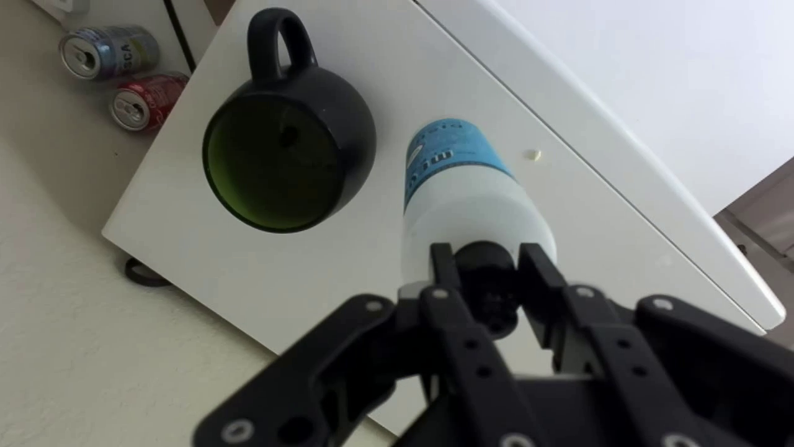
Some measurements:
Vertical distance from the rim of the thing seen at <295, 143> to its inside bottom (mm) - 98 millimeters
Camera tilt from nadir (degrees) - 27°
